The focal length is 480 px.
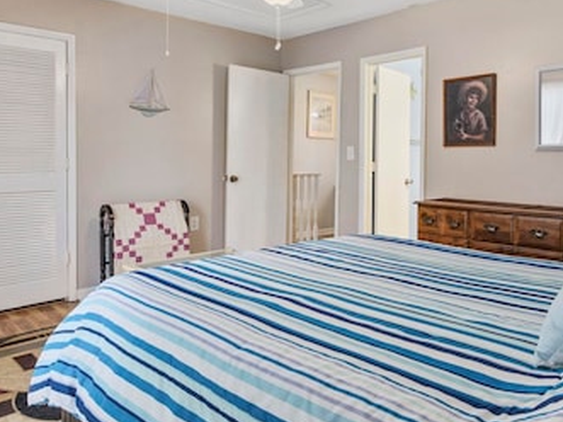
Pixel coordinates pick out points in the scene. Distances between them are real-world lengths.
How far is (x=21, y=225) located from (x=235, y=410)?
3.36 metres

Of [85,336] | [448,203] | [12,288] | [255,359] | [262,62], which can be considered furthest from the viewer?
[262,62]

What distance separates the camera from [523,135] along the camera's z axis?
3.18m

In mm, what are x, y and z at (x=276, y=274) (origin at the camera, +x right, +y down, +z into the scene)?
(-6, 237, 1905)

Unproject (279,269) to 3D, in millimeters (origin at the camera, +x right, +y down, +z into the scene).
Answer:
(7, 227, 1983)

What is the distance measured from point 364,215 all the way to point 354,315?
121 inches

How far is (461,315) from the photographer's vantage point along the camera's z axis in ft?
4.44

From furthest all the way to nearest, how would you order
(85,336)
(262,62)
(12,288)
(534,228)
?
(262,62)
(12,288)
(534,228)
(85,336)

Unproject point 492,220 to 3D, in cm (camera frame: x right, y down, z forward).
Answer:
(139, 6, 303)

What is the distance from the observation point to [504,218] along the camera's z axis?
2.96m

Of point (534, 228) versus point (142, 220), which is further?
point (142, 220)

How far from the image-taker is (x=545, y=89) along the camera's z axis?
9.91ft

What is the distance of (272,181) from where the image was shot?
510 centimetres

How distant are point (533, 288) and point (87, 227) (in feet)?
11.7

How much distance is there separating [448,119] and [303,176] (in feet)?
8.10

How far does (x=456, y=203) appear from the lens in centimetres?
334

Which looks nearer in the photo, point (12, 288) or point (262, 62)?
point (12, 288)

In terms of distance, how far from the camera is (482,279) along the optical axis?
1.72 metres

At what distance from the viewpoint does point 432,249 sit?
2.32 metres

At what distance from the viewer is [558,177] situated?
3007mm

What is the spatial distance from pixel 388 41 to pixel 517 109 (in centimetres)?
137

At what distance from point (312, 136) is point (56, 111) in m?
2.86

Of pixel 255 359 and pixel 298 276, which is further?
pixel 298 276
